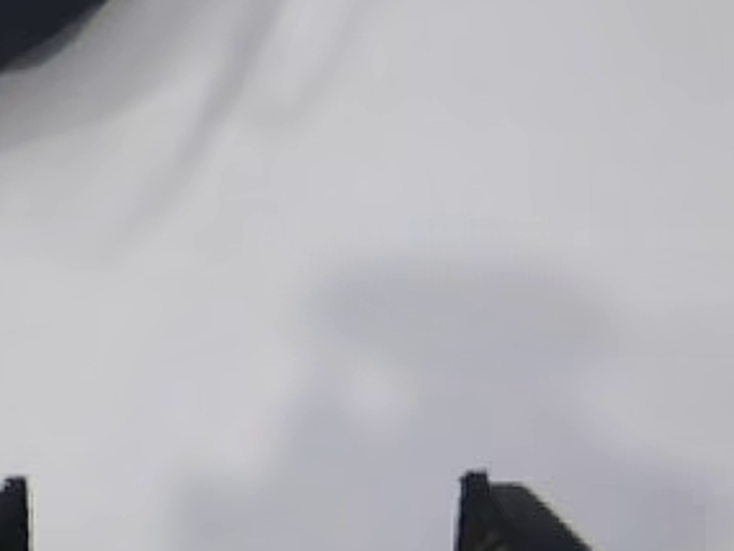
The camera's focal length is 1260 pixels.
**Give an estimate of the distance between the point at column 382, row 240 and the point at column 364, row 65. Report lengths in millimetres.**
96 millimetres

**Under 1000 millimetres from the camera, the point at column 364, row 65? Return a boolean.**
true

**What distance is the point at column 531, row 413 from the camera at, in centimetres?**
45.3 centimetres

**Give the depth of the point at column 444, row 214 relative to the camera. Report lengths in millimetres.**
505 millimetres

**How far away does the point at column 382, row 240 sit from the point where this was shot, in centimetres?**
49.6 centimetres

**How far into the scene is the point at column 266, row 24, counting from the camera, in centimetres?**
56.4 centimetres

